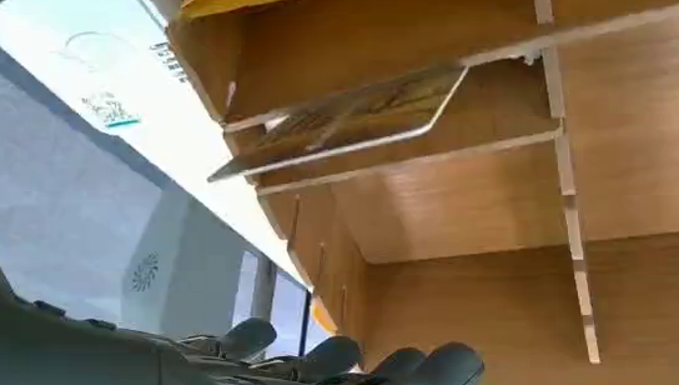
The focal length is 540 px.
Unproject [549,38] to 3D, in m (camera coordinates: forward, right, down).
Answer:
(0.136, 0.051, -0.037)

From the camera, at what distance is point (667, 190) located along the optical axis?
0.20 meters

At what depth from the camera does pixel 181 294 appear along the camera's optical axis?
1.13m

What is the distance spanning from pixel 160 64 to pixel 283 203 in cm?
8.5

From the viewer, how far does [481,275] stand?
239 millimetres

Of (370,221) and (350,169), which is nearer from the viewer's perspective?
(350,169)

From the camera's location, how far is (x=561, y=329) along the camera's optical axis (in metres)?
0.21

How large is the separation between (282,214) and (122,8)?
9.8cm

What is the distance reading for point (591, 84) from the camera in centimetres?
18.5

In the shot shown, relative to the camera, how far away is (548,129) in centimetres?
14.9

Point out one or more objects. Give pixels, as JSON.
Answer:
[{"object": "card", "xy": [351, 124]}]

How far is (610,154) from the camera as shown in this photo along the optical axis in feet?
0.66

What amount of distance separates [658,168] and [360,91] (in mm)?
119

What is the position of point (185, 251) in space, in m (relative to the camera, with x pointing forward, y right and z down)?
(1.175, -0.341, 0.132)

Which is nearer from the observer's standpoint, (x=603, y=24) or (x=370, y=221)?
(x=603, y=24)

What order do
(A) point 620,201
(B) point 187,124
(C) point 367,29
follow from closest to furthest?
(C) point 367,29 < (A) point 620,201 < (B) point 187,124

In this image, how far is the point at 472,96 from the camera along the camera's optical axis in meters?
0.17
